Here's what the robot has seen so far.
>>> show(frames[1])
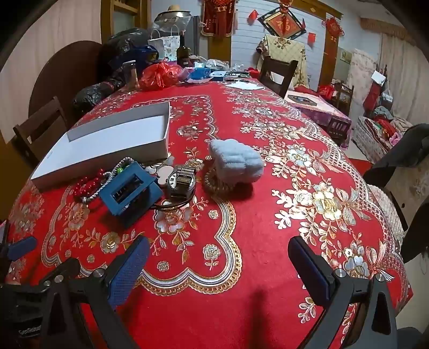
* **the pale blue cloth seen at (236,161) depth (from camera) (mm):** 179
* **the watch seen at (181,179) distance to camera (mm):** 186
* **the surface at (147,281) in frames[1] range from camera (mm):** 130
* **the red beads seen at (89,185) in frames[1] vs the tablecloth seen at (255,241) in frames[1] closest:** tablecloth
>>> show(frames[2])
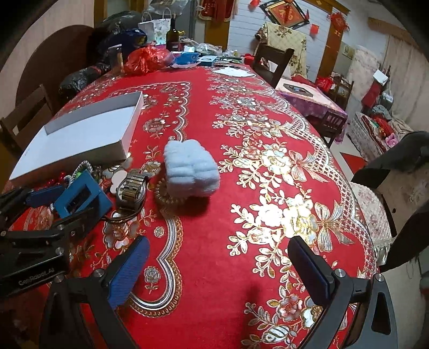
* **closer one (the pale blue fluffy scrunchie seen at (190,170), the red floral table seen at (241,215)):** pale blue fluffy scrunchie
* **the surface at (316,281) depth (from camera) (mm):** 65
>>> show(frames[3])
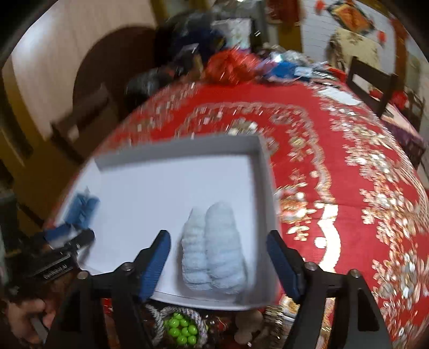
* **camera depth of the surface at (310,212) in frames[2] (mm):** 185
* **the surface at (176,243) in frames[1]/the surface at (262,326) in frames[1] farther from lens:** surface at (176,243) in frames[1]
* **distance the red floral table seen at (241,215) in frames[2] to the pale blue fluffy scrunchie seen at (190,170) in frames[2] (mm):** 73
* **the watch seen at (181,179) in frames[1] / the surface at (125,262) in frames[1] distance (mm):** 124
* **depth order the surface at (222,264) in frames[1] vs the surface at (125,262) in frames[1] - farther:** surface at (222,264) in frames[1]
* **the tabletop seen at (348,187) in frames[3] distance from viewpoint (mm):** 175
